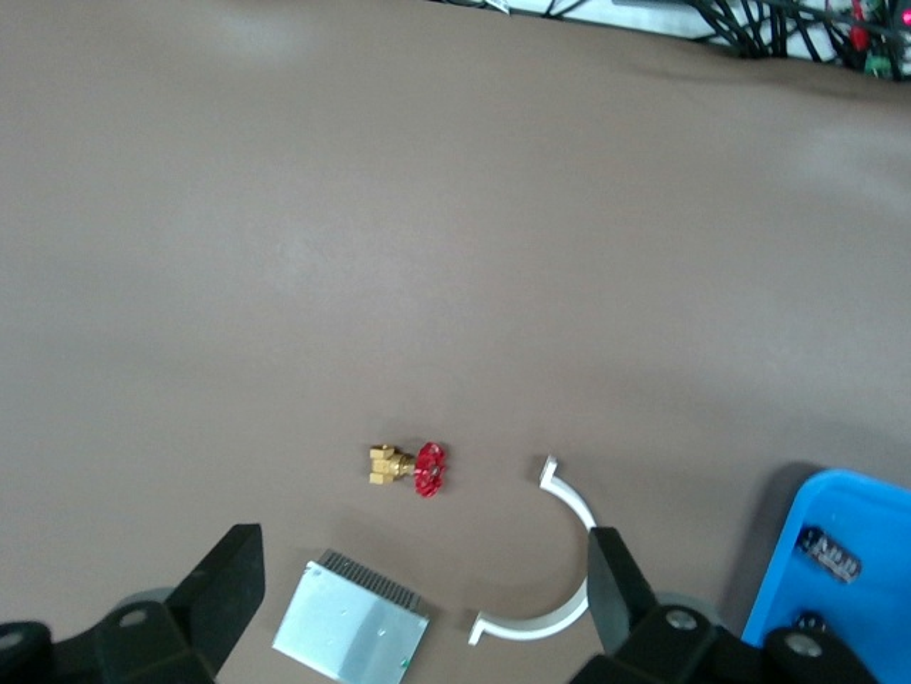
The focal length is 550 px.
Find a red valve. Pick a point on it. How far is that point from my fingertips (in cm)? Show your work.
Where the fingertips would meet: at (425, 556), depth ≈ 16.4 cm
Red valve: at (432, 456), depth ≈ 52.0 cm
Forward = object depth - fingertip depth = 52.0 - 16.4 = 35.6 cm
Right of the fingertips ≈ -1.6 cm
Down from the fingertips ≈ 4.0 cm
Straight-line distance = √(forward² + right² + down²) = √(35.6² + (-1.6)² + 4.0²) = 35.9 cm
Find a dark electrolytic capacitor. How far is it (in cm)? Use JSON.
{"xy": [814, 542], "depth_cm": 49.8}
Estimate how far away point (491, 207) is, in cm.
54.0
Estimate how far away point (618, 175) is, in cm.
52.7
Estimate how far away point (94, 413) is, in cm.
59.1
